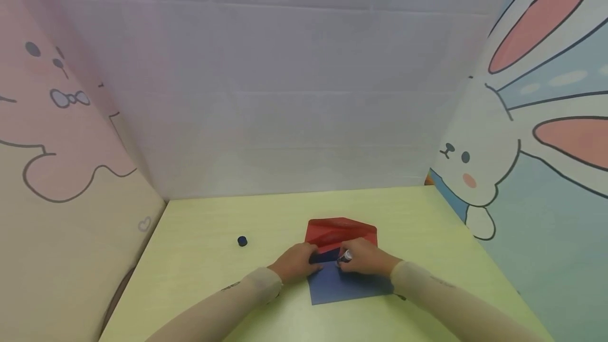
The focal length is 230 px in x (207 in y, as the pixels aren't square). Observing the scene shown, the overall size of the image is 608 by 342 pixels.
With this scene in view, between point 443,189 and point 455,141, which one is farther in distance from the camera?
point 443,189

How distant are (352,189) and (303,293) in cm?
42.6

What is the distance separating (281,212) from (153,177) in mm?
437

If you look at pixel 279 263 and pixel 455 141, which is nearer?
pixel 279 263

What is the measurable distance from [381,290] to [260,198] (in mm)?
467

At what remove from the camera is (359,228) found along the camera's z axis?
0.698m

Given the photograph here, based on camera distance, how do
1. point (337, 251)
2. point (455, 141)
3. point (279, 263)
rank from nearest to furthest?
point (279, 263) < point (337, 251) < point (455, 141)

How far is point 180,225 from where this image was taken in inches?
27.25

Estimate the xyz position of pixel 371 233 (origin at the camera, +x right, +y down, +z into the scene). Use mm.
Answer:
(203, 212, 691)

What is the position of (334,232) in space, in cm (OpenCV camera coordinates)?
(8.8, 20.4, 67.8)

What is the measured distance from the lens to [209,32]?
1.749 feet

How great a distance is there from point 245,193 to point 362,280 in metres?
0.461

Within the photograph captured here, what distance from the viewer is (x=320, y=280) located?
1.960 feet

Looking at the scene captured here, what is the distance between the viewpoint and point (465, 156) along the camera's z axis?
2.184 feet

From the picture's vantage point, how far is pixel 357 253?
56.2cm

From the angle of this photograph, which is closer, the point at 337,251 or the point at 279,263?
the point at 279,263

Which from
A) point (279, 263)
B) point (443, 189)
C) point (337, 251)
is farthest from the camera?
point (443, 189)

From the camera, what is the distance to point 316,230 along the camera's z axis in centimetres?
69.4

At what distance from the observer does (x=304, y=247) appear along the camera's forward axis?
601 millimetres

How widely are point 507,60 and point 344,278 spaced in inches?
27.31

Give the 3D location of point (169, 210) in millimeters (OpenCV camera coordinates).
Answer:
(-454, 146, 756)

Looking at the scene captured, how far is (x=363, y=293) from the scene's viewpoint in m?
0.572

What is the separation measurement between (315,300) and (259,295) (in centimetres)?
17.5
